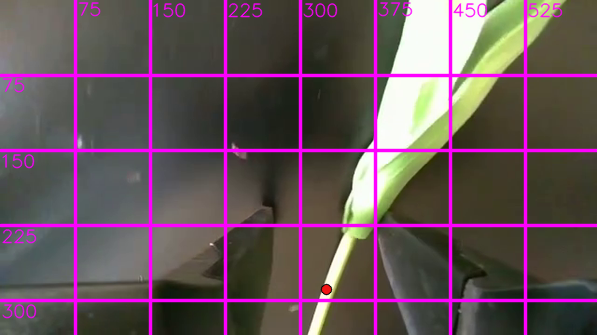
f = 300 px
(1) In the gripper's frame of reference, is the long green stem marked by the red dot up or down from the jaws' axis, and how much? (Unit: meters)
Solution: down: 0.037 metres
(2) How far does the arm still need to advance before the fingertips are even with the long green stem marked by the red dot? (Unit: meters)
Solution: around 0.006 metres
